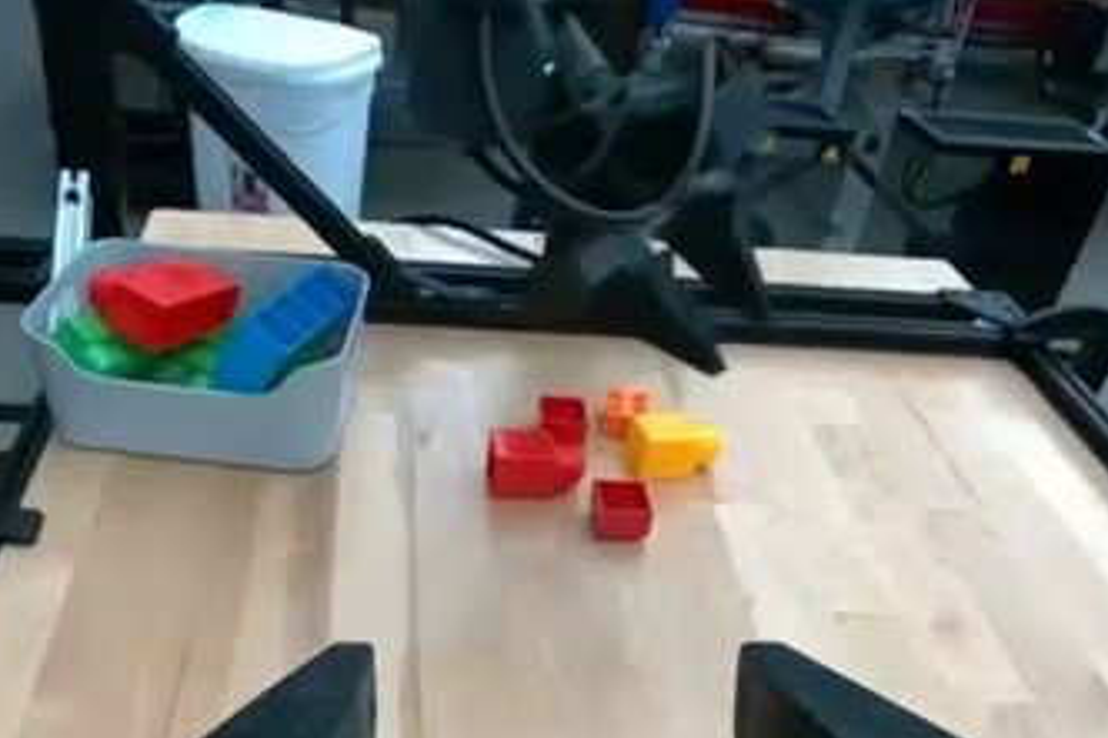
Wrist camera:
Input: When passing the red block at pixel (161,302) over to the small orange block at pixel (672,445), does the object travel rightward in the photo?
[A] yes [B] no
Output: [A] yes
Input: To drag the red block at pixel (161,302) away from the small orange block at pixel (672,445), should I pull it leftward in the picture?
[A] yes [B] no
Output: [A] yes
